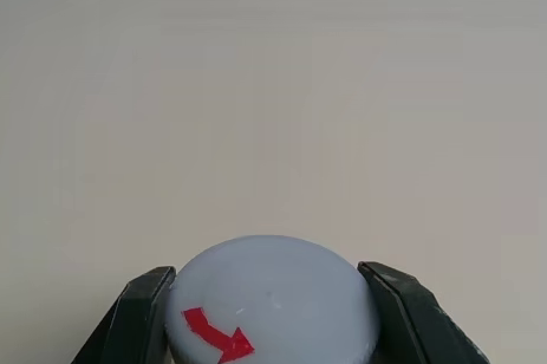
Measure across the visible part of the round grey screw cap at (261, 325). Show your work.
Real size ≈ 4.7 cm
Edge pixels: (165, 325), (377, 325)
Size in the image = 377 - 165 = 212 px
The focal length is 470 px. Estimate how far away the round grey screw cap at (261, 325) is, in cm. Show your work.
Depth = focal length · real size / size in the image = 470 · 4.7 / 212 = 10.4 cm
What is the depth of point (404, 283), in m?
0.11
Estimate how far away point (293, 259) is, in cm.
11.6
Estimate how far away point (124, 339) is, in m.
0.09
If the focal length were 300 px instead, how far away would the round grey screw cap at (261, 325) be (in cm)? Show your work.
Depth = focal length · real size / size in the image = 300 · 4.7 / 212 = 6.7 cm
